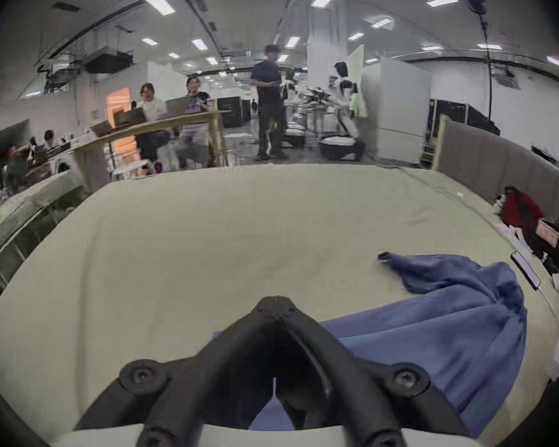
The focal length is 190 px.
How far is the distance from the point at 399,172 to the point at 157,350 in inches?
43.29

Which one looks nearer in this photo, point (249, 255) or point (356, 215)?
point (249, 255)

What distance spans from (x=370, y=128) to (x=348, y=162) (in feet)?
2.936

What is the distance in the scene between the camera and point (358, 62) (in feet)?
7.950

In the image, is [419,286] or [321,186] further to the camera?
[321,186]

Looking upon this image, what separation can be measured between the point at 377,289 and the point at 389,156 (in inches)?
127.61

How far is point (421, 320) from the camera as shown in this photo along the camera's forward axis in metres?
0.208

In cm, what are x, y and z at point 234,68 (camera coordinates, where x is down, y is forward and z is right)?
(-607.6, 573.7, -172.1)

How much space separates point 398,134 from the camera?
253.5cm

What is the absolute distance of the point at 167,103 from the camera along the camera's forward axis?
1.431 metres

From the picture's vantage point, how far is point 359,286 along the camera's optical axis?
28.4cm

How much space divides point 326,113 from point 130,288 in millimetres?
3722

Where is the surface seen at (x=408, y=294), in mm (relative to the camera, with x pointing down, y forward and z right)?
(120, 261, 216)

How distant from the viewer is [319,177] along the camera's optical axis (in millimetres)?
708

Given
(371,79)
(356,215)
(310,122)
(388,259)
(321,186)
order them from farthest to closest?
(310,122), (371,79), (321,186), (356,215), (388,259)

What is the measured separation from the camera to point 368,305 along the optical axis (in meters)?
0.252

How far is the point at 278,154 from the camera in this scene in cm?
299.1

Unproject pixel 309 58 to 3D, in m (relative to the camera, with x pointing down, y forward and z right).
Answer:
(-4.662, 4.029, 0.894)

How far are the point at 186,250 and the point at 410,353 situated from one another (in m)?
0.408

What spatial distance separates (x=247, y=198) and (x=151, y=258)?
0.313m

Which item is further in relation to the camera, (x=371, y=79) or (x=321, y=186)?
(x=371, y=79)

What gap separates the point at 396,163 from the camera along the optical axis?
2818mm

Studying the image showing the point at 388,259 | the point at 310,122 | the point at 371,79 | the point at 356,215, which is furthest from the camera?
the point at 310,122
